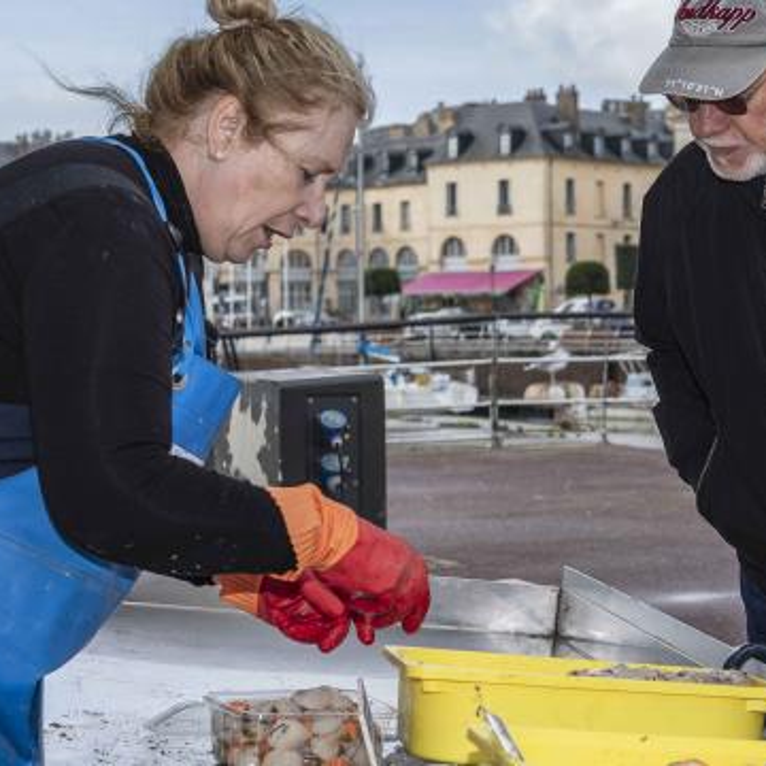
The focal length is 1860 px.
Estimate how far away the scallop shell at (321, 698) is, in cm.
270.1
